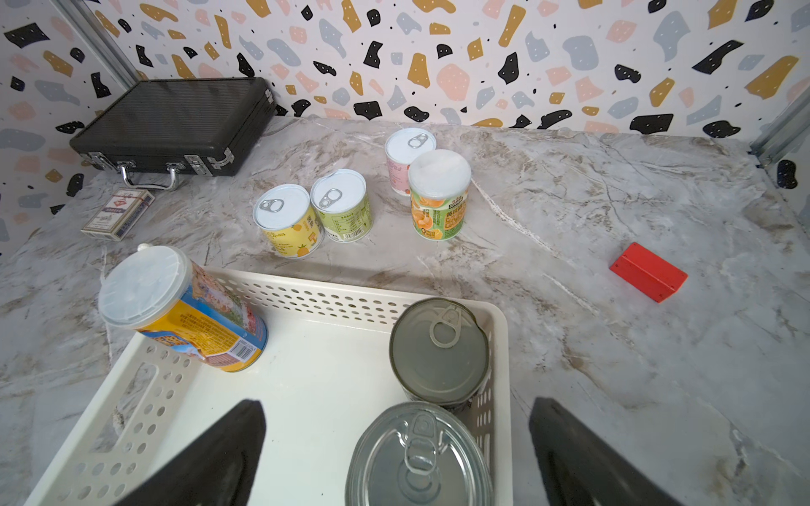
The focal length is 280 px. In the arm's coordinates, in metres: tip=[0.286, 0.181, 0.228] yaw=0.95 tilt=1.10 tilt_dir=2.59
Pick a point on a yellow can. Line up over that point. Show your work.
Yellow can: pixel (285, 218)
Spot straight below the gripper: (421, 442)
Error right in the picture ≈ -0.168 m
Error up in the picture ≈ 0.228 m
Picture right, in the arm's axes = (cos(yaw), sin(yaw)) = (cos(0.95), sin(0.95)) = (0.582, 0.813)
Picture up, in the arm's axes = (-sin(yaw), cos(yaw)) = (-0.813, 0.582)
Move = error right × picture right + error up × picture up = -0.168 × (0.582, 0.813) + 0.228 × (-0.813, 0.582) = (-0.283, -0.004) m
Goal = tip + move = (0.286, 0.181) + (-0.283, -0.004) = (0.003, 0.177) m
Length of the move = √((-0.283)² + (-0.004)²) = 0.283 m
Lined up already (within 0.02 m)? 0.283 ≥ 0.02, so no
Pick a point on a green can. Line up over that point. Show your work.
Green can: pixel (338, 195)
Spot straight below the gripper: (421, 442)
Error right in the picture ≈ -0.102 m
Error up in the picture ≈ 0.259 m
Picture right, in the arm's axes = (cos(yaw), sin(yaw)) = (cos(0.95), sin(0.95)) = (0.582, 0.813)
Picture up, in the arm's axes = (-sin(yaw), cos(yaw)) = (-0.813, 0.582)
Move = error right × picture right + error up × picture up = -0.102 × (0.582, 0.813) + 0.259 × (-0.813, 0.582) = (-0.270, 0.068) m
Goal = tip + move = (0.286, 0.181) + (-0.270, 0.068) = (0.016, 0.249) m
Length of the move = √((-0.270)² + 0.068²) = 0.278 m
Lined up already (within 0.02 m)? 0.278 ≥ 0.02, so no
